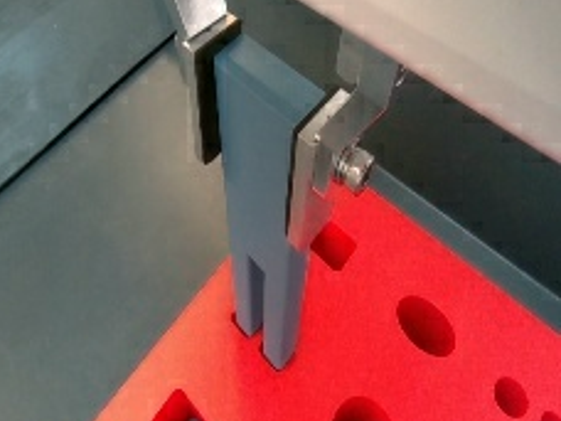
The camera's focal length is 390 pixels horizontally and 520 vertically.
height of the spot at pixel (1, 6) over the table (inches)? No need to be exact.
3
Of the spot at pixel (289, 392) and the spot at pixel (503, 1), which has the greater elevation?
spot at pixel (503, 1)
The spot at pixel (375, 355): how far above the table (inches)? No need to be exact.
2
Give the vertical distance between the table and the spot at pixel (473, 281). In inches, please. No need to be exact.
2
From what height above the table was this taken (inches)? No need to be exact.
11
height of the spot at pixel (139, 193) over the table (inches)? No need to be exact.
0
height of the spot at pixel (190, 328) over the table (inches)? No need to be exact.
2
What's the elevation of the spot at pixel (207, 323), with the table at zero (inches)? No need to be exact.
2
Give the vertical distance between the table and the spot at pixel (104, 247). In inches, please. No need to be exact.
0
